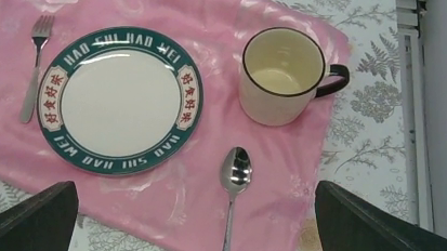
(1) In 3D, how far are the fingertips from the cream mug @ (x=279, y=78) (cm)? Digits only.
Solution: 39.8
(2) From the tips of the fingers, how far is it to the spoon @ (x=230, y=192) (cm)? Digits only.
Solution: 33.9
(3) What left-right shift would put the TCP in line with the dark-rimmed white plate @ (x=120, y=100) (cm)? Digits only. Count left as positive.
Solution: 9.6
